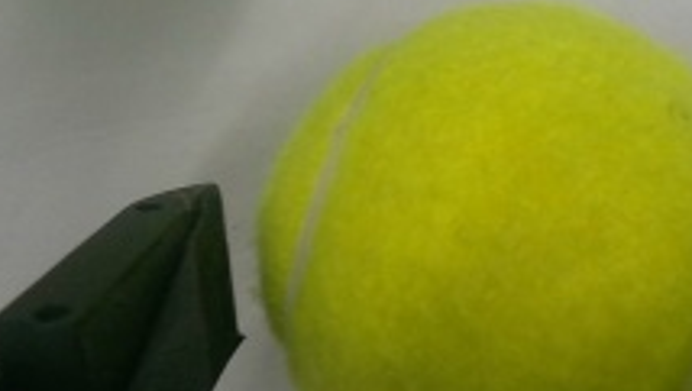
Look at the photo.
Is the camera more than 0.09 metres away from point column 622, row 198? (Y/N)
N.
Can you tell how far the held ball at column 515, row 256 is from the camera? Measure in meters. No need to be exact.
0.07 metres.
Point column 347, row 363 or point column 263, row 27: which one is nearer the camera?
Point column 347, row 363.
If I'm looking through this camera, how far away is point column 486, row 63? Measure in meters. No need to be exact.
0.08 metres.
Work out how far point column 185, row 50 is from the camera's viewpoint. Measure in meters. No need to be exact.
0.13 metres.
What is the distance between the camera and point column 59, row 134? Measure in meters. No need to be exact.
0.13 metres.
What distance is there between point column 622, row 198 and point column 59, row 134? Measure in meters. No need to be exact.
0.10 metres.
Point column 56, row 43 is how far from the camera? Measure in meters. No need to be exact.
0.13 metres.
